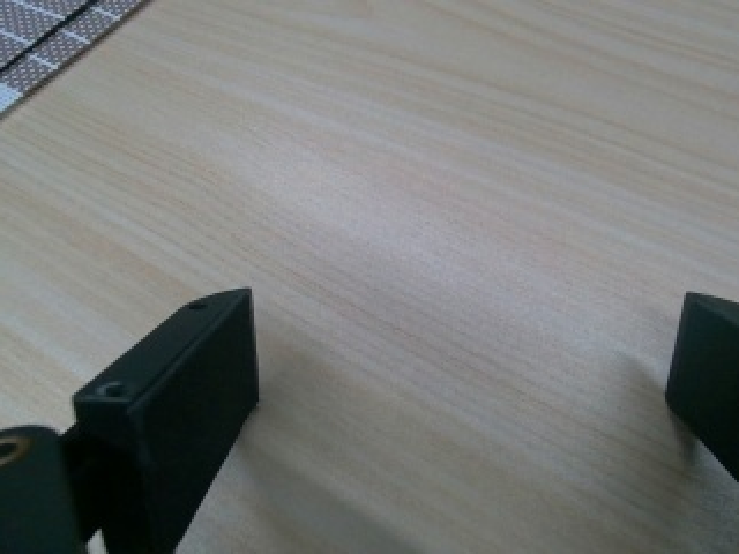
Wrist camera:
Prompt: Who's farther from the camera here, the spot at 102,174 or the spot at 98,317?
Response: spot at 102,174

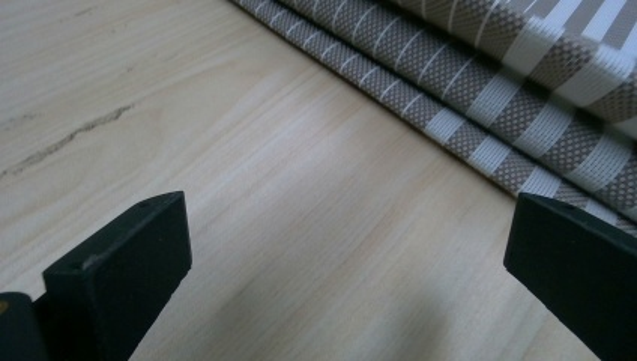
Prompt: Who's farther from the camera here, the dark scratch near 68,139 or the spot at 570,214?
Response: dark scratch near 68,139

